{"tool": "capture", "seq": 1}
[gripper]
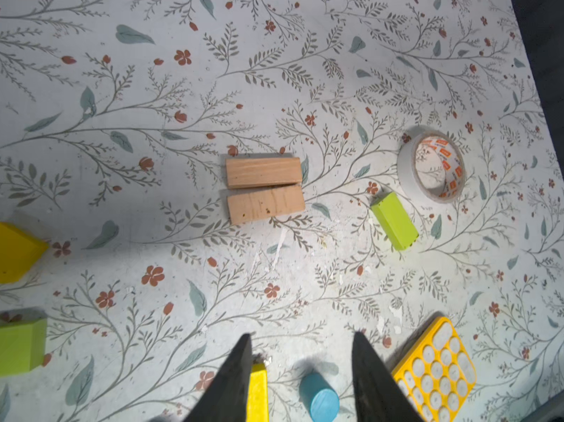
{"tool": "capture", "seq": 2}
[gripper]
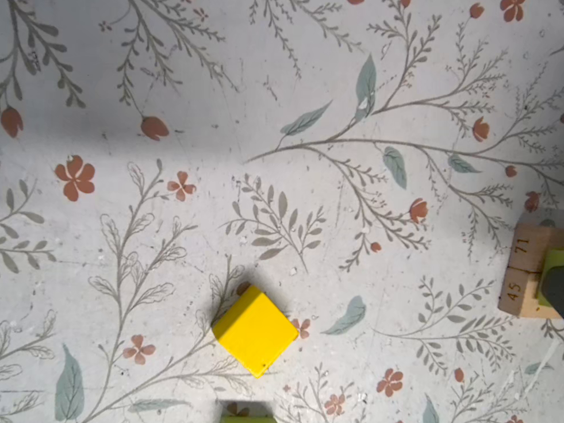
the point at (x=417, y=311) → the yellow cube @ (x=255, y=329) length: 0.103 metres.
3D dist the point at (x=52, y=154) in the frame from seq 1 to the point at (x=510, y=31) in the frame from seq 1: 0.701 metres.
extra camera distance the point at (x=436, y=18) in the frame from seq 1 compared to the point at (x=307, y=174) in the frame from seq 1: 0.095 metres.
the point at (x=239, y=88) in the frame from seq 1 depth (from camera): 0.260 metres.
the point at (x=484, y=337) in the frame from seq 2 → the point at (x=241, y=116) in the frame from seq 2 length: 0.193 metres.
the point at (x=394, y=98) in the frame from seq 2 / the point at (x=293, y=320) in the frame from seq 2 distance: 0.118 metres.
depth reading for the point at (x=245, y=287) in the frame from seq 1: 0.232 metres.
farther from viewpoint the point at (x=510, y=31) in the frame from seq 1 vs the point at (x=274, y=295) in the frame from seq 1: The point at (x=510, y=31) in the frame from seq 1.
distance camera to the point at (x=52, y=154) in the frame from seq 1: 0.211 metres.
